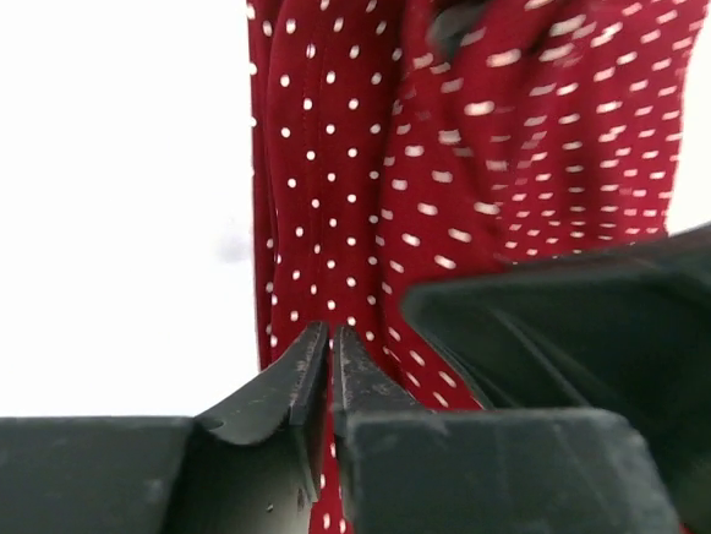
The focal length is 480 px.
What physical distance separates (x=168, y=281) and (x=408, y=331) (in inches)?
3.28

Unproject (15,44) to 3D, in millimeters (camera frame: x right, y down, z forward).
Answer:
(-92, -60, 128)

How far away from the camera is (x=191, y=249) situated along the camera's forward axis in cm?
16.4

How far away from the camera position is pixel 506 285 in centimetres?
12.0

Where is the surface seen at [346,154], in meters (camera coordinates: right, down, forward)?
(-0.003, -0.036, 0.154)

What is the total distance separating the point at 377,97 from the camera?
151mm

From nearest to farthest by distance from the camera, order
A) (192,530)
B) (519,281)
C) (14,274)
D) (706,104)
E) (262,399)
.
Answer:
(192,530) < (262,399) < (519,281) < (14,274) < (706,104)

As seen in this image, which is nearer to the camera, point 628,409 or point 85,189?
point 628,409

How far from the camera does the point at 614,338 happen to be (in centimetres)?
10.3

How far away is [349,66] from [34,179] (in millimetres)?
98

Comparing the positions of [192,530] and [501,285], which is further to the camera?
[501,285]

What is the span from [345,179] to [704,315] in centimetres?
10.3

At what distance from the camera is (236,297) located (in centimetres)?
17.5

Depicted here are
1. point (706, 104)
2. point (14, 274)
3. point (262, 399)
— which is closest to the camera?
point (262, 399)

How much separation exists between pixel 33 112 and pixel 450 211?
12.3 centimetres

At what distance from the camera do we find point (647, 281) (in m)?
0.097

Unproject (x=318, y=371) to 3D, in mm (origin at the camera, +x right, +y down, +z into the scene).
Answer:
(-8, 23, 104)

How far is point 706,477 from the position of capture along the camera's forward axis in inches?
3.60

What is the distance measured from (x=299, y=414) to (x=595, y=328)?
2.72 inches

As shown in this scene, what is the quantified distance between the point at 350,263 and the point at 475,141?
0.182 feet

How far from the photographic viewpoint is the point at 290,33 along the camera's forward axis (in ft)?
0.457

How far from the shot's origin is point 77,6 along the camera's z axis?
133 mm

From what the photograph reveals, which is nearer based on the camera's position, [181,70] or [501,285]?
[501,285]
